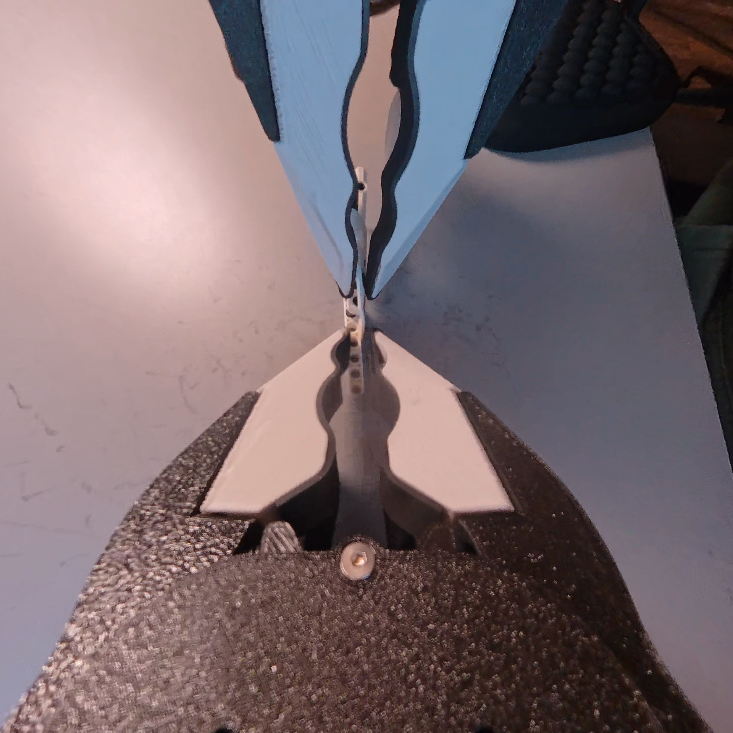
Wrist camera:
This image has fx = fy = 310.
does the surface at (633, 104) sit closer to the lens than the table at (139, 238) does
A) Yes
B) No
B
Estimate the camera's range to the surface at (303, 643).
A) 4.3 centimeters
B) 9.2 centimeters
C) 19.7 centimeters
A
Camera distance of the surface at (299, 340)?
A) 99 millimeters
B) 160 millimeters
B
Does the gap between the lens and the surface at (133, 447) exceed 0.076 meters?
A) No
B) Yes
B
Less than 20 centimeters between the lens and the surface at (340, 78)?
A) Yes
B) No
A
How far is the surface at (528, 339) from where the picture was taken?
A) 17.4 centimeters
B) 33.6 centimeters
A
